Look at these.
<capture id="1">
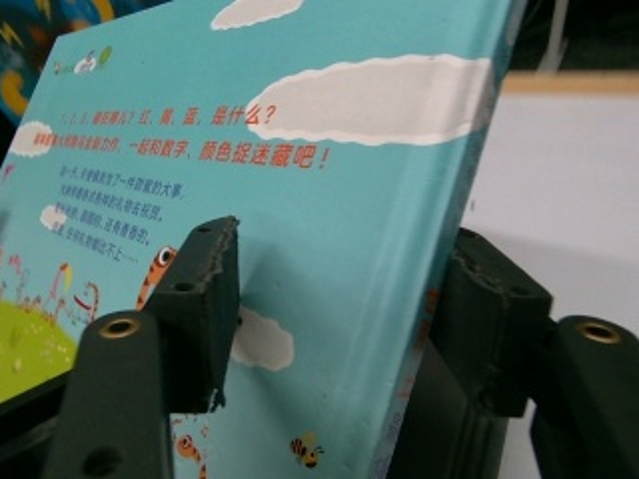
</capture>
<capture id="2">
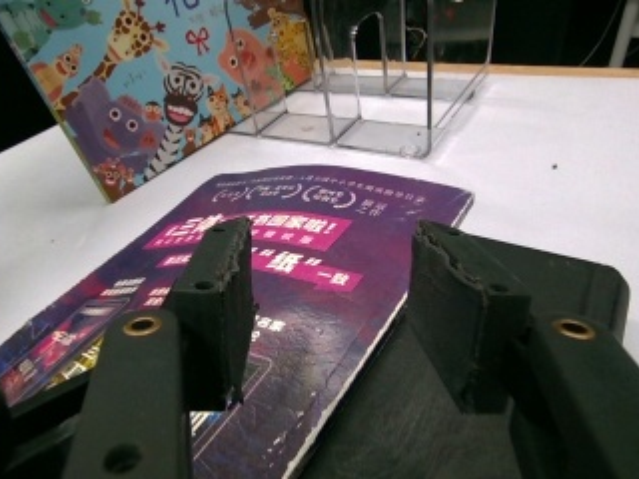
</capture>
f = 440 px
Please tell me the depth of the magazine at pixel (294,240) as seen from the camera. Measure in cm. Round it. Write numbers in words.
Twenty centimetres
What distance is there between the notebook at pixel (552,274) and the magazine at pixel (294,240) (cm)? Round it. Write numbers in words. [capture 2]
Ten centimetres
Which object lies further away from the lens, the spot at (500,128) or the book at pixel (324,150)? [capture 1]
The spot at (500,128)
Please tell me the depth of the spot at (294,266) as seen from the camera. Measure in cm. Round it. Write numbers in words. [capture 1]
Ten centimetres
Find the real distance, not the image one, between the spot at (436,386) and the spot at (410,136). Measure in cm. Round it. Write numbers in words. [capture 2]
Twenty-four centimetres
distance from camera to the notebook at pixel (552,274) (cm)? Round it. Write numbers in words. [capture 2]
Seventeen centimetres
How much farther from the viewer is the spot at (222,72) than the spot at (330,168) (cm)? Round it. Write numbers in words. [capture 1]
Five centimetres
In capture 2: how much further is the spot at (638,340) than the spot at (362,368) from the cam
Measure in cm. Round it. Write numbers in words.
Four centimetres
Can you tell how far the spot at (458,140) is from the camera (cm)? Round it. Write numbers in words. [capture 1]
Eight centimetres
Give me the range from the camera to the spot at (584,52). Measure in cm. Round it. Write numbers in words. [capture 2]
One hundred sixty-three centimetres
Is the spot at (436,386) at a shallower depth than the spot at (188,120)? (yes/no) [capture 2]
Yes
